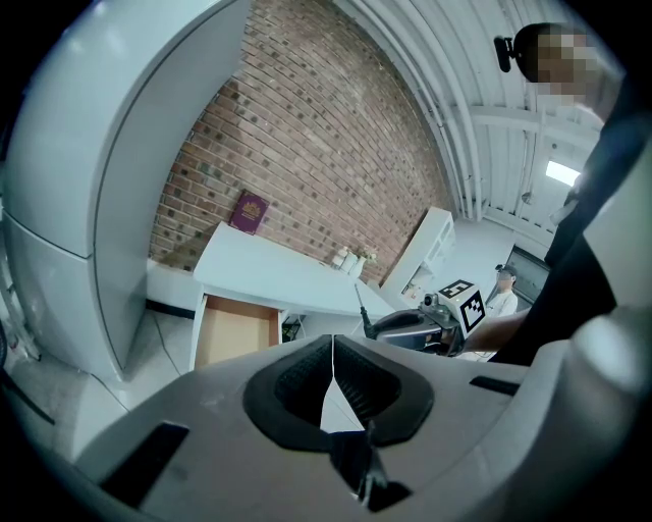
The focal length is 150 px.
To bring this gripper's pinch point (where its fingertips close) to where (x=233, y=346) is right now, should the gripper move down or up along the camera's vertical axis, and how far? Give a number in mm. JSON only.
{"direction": "down", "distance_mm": 257}

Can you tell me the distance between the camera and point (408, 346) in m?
0.21

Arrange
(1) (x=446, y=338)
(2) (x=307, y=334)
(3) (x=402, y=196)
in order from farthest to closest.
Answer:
(3) (x=402, y=196), (2) (x=307, y=334), (1) (x=446, y=338)

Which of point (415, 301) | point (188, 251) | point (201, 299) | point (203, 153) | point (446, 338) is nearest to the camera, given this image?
point (446, 338)

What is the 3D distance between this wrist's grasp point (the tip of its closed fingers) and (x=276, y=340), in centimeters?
52.1

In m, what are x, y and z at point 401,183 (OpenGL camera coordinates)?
(0.691, 0.754, -1.316)

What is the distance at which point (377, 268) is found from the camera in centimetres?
170.7

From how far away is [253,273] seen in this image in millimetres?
507

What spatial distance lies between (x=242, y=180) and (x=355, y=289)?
98.6 centimetres

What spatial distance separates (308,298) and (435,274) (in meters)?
2.27

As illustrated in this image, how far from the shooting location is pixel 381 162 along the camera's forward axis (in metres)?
1.10

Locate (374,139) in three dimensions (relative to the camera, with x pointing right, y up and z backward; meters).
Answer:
(0.338, 0.934, -0.974)

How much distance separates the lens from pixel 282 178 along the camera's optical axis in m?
0.82

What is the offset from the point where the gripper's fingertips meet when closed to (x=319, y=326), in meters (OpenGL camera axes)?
(-0.093, -0.462, -1.037)

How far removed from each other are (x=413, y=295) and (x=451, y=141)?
80.55 inches

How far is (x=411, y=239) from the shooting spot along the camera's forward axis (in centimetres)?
180.0

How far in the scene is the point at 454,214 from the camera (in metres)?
2.33

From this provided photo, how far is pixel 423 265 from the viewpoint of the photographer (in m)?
1.73

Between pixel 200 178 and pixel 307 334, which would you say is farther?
pixel 307 334

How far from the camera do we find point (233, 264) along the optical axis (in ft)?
1.56

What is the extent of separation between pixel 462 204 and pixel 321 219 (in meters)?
2.51

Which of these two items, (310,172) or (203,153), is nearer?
(203,153)

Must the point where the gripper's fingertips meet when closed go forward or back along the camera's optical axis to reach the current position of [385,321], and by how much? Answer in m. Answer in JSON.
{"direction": "forward", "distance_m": 0.142}

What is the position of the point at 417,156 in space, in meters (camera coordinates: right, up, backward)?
(0.881, 1.062, -1.263)

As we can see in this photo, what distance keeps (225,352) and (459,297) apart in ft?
2.19

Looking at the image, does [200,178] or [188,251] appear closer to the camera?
[200,178]

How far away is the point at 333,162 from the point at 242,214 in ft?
2.18
